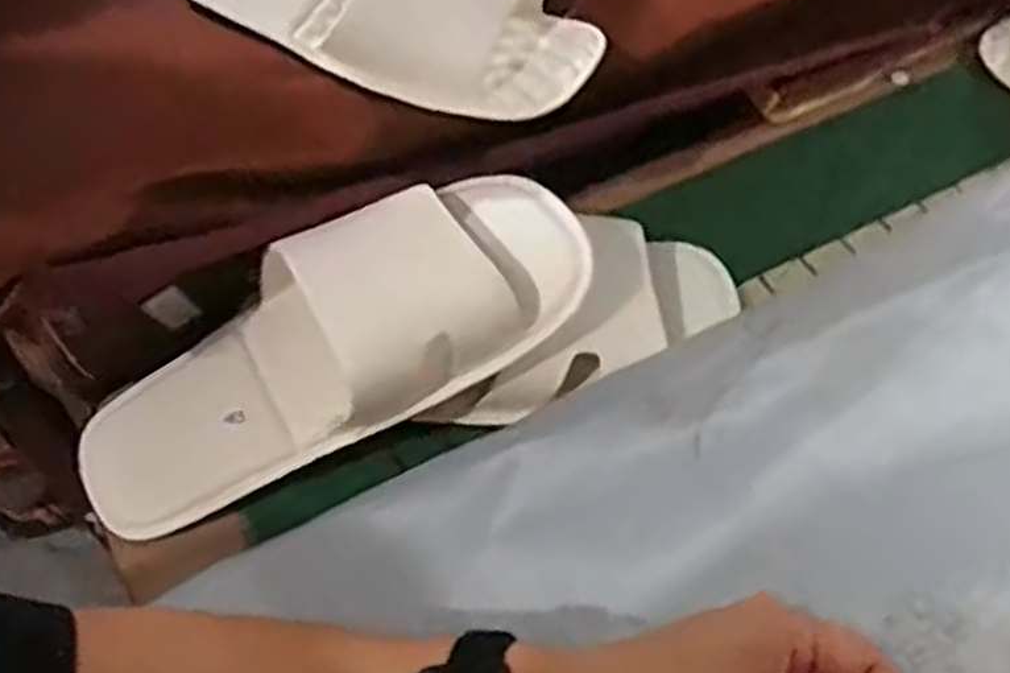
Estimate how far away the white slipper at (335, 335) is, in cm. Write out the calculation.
Edges: (77, 460), (578, 217)
Real span across the line of sight ≈ 27.5 cm
Apparent span = sqrt((578 - 77)^2 + (460 - 217)^2) = 557 px
Focal length ≈ 1010 px
Distance = focal length * real span / apparent span = 1010 * 27.5 / 557 = 49.9 cm
